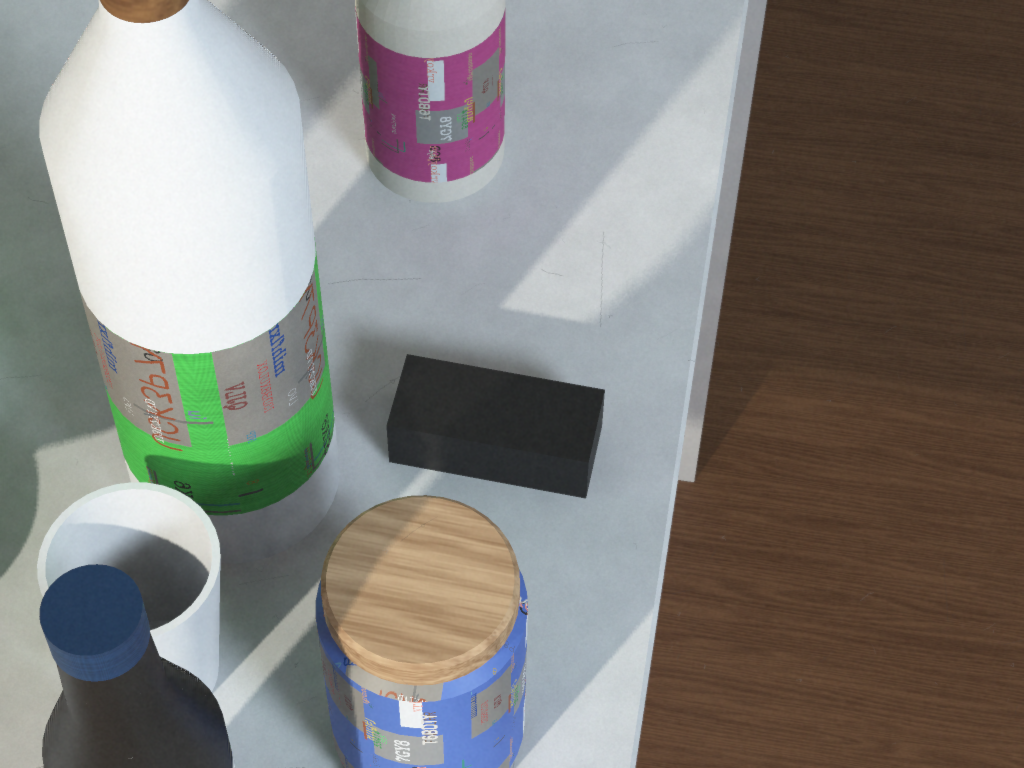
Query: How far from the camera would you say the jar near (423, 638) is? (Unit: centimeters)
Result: 76 centimetres
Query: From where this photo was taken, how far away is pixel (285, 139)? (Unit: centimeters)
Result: 73 centimetres
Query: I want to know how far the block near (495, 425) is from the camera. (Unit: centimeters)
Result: 92 centimetres
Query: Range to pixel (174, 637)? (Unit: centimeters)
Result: 80 centimetres
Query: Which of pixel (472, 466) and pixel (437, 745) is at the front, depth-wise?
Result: pixel (437, 745)
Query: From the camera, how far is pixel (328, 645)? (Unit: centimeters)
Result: 77 centimetres
